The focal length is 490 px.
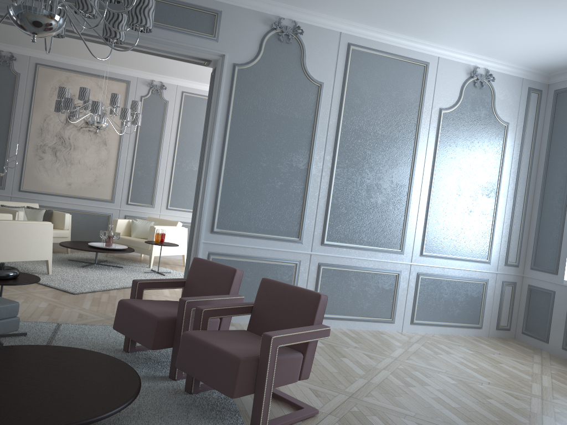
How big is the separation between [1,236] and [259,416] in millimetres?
3572

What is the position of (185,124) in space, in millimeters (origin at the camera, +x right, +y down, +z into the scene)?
(-1513, -1235, 7601)

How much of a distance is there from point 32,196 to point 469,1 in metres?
6.17

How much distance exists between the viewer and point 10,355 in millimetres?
2176

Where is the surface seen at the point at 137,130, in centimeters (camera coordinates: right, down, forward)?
(-219, -110, 738)

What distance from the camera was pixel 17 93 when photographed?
691cm

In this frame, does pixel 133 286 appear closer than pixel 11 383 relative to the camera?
No

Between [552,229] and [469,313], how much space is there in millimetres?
1153

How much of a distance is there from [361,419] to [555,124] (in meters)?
3.85

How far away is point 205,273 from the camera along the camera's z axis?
10.5 ft

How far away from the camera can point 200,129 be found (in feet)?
25.2

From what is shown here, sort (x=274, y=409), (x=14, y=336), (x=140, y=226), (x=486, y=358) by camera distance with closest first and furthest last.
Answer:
(x=274, y=409) → (x=14, y=336) → (x=486, y=358) → (x=140, y=226)

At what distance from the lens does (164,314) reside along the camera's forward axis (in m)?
2.77

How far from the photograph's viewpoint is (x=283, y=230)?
4.31 meters

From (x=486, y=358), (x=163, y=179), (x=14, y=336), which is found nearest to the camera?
(x=14, y=336)

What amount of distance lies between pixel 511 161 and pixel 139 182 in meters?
5.12

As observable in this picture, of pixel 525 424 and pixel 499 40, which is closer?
pixel 525 424

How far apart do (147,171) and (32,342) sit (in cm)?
465

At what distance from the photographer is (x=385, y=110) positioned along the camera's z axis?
4.56 meters

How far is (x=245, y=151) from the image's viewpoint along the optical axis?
4183 mm

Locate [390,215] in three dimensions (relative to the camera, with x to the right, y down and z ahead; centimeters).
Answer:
(100, 11, 461)

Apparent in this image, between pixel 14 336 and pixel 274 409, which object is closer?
pixel 274 409

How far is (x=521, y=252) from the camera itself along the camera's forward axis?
507cm
